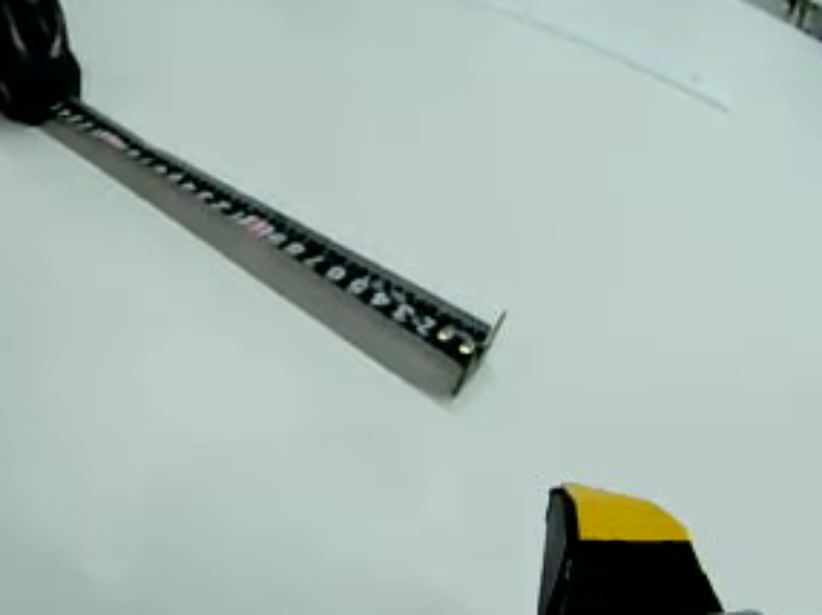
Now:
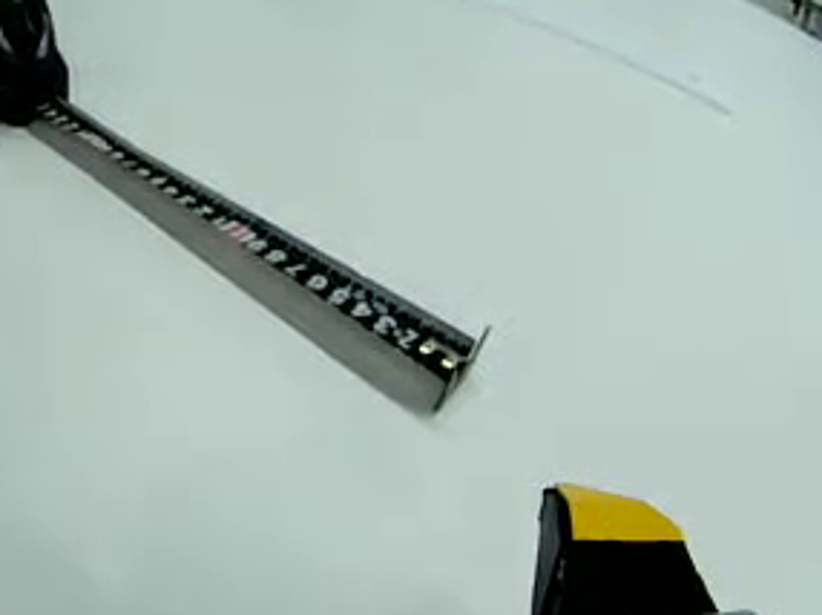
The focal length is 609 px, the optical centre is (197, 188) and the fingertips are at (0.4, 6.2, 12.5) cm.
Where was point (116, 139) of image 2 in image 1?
[132, 137]
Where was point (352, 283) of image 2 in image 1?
[370, 273]
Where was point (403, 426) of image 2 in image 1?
[417, 416]
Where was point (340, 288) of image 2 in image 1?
[358, 279]
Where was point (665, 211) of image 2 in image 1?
[666, 205]
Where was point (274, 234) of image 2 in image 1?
[292, 227]
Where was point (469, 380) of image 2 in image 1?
[486, 366]
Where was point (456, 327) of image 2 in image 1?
[473, 314]
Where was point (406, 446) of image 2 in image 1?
[415, 440]
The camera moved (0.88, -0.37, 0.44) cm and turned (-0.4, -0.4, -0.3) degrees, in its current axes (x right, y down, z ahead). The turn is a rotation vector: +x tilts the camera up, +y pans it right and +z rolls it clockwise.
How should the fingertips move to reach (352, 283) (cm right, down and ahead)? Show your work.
Match in image 1: (370, 273)
Lens distortion: too large to triangulate
Estimated depth ≈ 21.0 cm
Right of the camera ≈ 5.5 cm
Down from the camera ≈ 3.4 cm
From the fingertips = (right, down, depth) - fingertips = (5.5, 3.4, 21.0) - (0.4, 6.2, 12.5) = (5.1, -2.8, 8.5) cm
Would the fingertips close on that exact spot? no
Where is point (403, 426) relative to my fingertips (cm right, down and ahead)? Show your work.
Match in image 1: (417, 416)
Lens distortion: too large to triangulate
Estimated depth ≈ 17.4 cm
Right of the camera ≈ 6.5 cm
Down from the camera ≈ 7.5 cm
From the fingertips = (right, down, depth) - fingertips = (6.5, 7.5, 17.4) - (0.4, 6.2, 12.5) = (6.1, 1.3, 4.9) cm
Would the fingertips close on that exact spot? no
